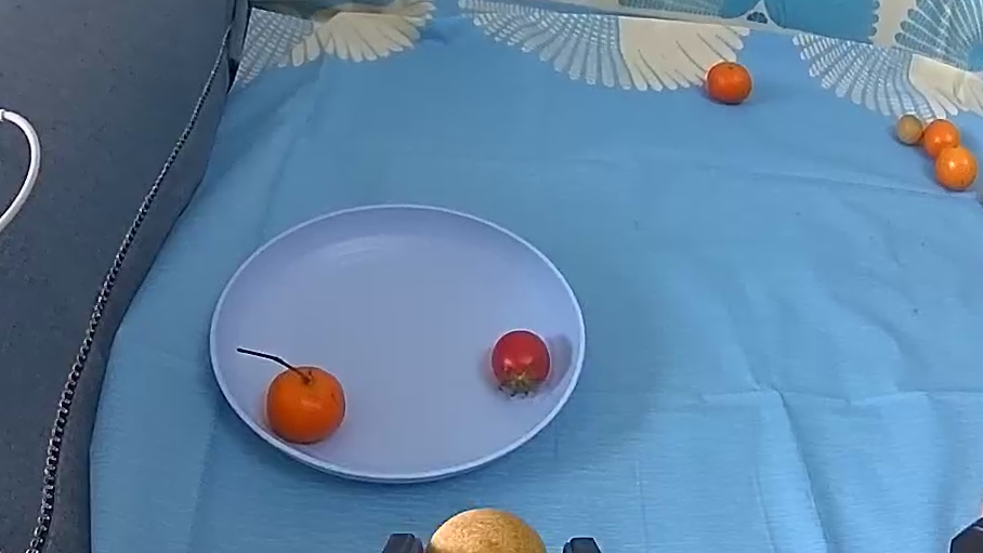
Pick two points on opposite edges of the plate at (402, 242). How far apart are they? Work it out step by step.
True size ≈ 20.0 cm
Opposite edges: (208, 344), (586, 344)
Size in the image = 586 − 208 = 378 px
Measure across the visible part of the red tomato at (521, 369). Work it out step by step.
True size ≈ 3.5 cm
Opposite edges: (521, 329), (521, 395)
Size in the image = 395 − 329 = 66 px
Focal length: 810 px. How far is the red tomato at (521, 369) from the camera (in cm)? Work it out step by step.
Distance from the camera = focal length × true size / size in the image = 810 × 3.5 / 66 = 43.0 cm
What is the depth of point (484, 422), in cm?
40.9
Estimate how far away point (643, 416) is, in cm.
43.0
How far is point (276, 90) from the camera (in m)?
0.611
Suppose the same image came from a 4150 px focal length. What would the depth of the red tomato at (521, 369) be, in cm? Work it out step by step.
Distance from the camera = focal length × true size / size in the image = 4150 × 3.5 / 66 = 220.1 cm
